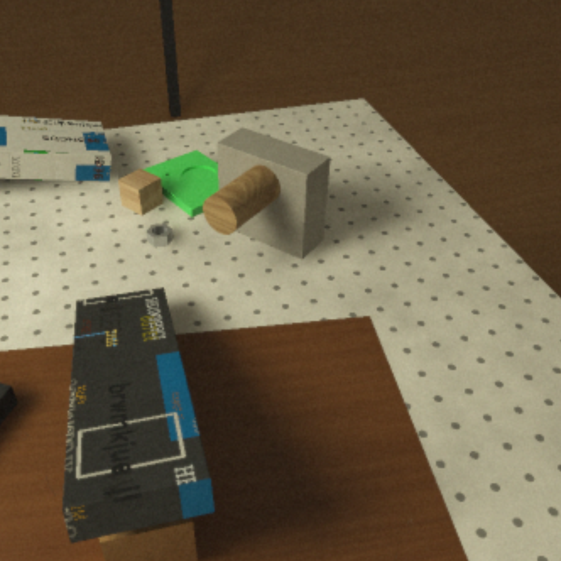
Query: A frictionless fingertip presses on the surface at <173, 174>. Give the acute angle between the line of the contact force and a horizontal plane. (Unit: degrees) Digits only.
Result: 89
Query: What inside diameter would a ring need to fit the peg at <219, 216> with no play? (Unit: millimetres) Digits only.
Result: 31
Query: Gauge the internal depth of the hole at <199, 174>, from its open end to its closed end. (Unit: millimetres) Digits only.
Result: 3
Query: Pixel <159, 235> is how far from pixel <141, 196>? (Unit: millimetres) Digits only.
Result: 51
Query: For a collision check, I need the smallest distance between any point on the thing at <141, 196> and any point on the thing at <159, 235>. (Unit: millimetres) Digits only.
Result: 32
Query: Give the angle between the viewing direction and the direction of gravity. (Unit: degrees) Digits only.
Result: 51
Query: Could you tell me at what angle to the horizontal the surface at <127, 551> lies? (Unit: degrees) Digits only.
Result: 90
